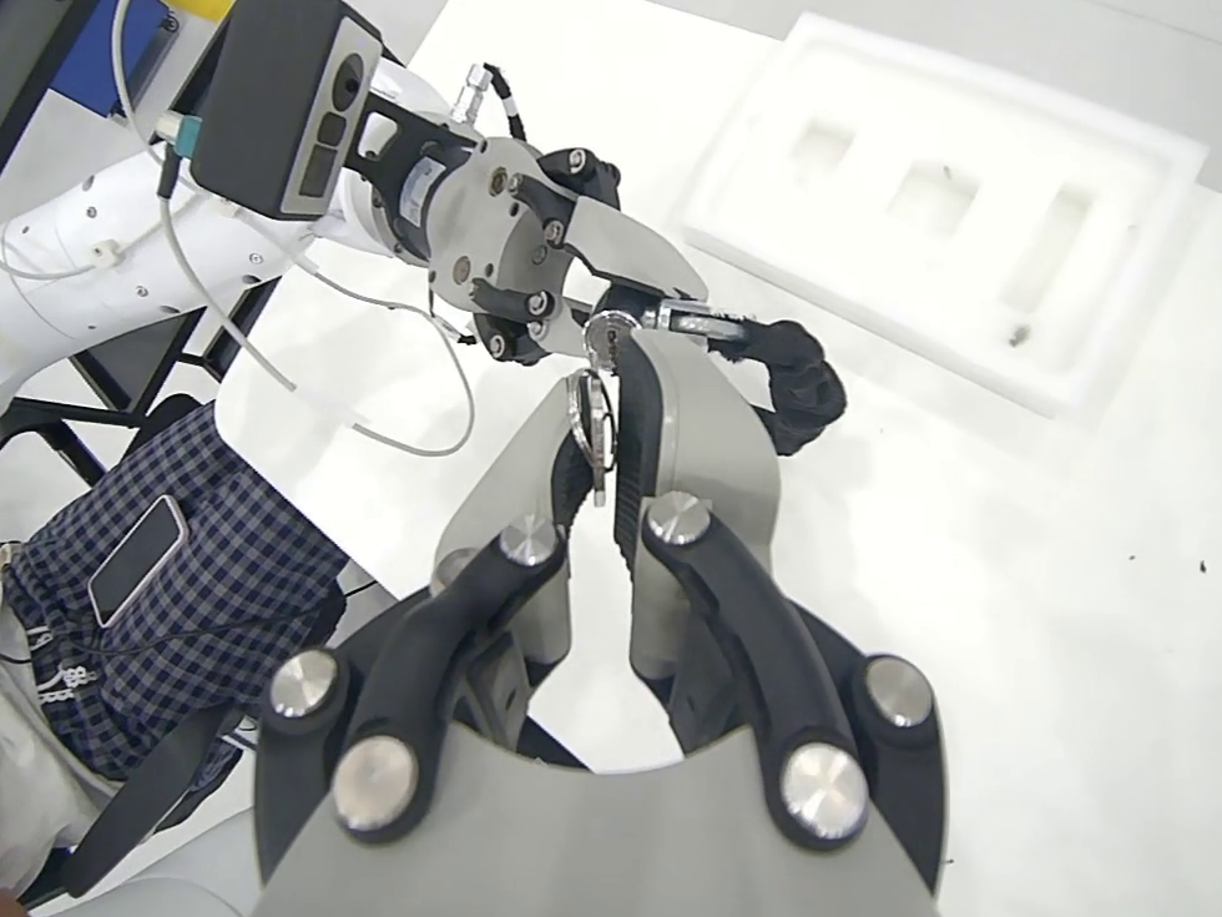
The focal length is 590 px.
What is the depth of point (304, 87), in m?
0.172
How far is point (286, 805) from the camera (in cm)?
6.0
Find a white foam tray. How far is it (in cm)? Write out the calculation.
Location: (986, 218)
Endpoints: (730, 121), (1145, 288)
Size in pixels = √((1145 - 730)² + (288 - 121)²) = 447 px
Actual size ≈ 32.3 cm
Distance from the camera = focal length × actual size / size in pixels = 590 × 32.3 / 447 = 42.6 cm
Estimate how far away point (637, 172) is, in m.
0.535
